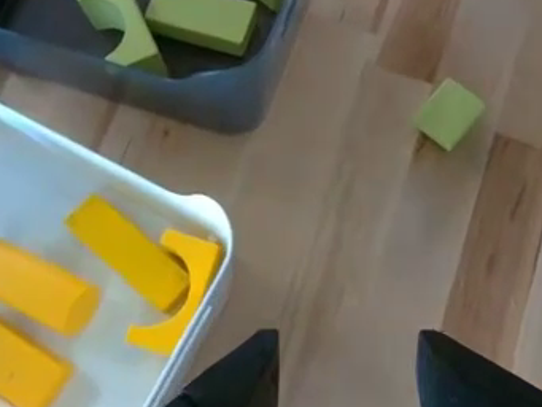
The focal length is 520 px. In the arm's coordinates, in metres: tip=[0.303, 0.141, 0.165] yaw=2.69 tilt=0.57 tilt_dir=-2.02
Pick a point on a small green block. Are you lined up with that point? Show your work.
Small green block: pixel (447, 113)
Spot straight below the gripper: (329, 374)
Error right in the image ≈ 0.069 m
Error up in the image ≈ 0.148 m
Image right, in the arm's axes = (cos(yaw), sin(yaw)) = (cos(2.69), sin(2.69)) = (-0.900, 0.436)
Image up, in the arm's axes = (-sin(yaw), cos(yaw)) = (-0.436, -0.900)
Move = error right × image right + error up × image up = 0.069 × (-0.900, 0.436) + 0.148 × (-0.436, -0.900) = (-0.127, -0.103) m
Goal = tip + move = (0.303, 0.141) + (-0.127, -0.103) = (0.176, 0.038) m
Distance to move = √((-0.127)² + (-0.103)²) = 0.164 m
Lined up (within 0.02 m)? 0.164 ≥ 0.02, so no
